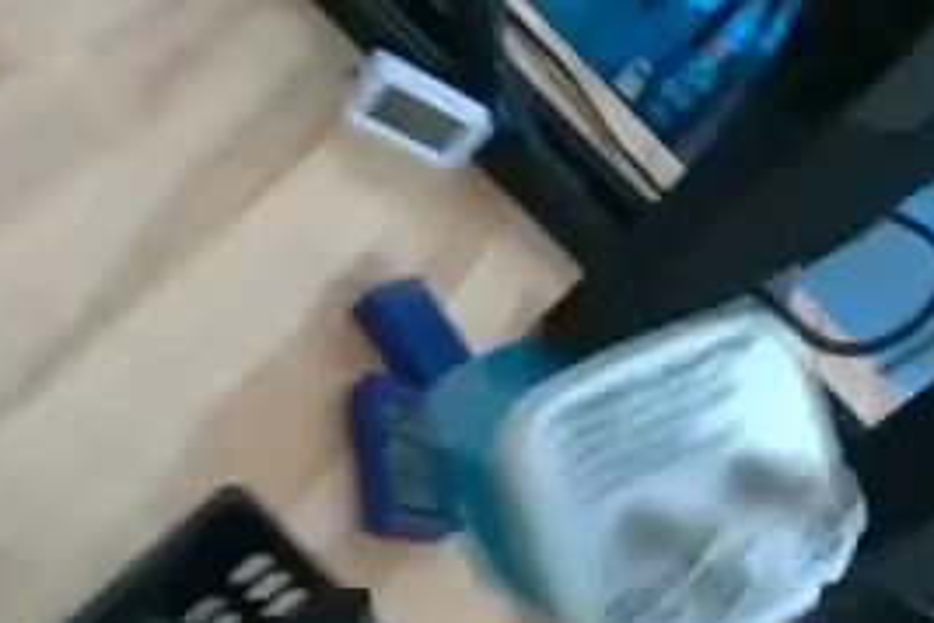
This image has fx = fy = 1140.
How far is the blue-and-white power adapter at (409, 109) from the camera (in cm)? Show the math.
Real size ≈ 6.6 cm
Opposite edges: (359, 84), (481, 145)
Size in pixels = √((481 - 359)² + (145 - 84)²) = 136 px
Depth = focal length · real size / size in pixels = 1140 · 6.6 / 136 = 55.3 cm
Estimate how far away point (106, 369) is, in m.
0.37
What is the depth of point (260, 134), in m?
0.49
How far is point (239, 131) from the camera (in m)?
0.48
